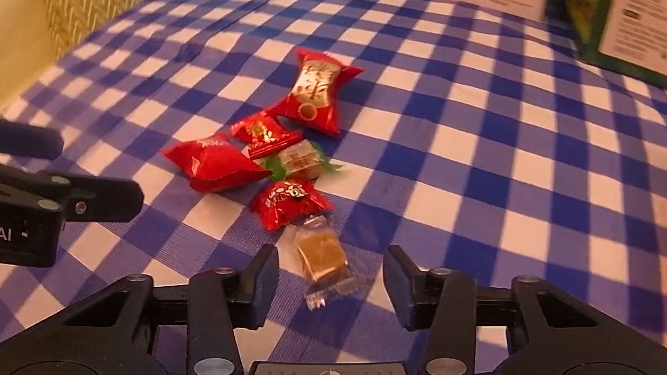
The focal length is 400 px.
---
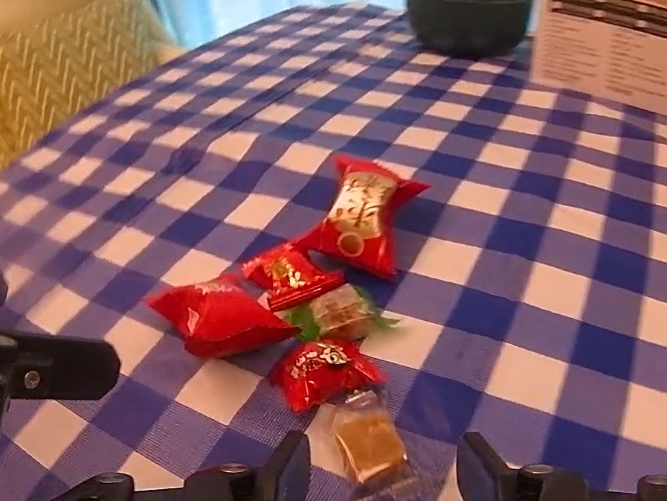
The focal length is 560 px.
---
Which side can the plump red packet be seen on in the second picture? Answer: left
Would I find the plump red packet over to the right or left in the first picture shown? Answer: left
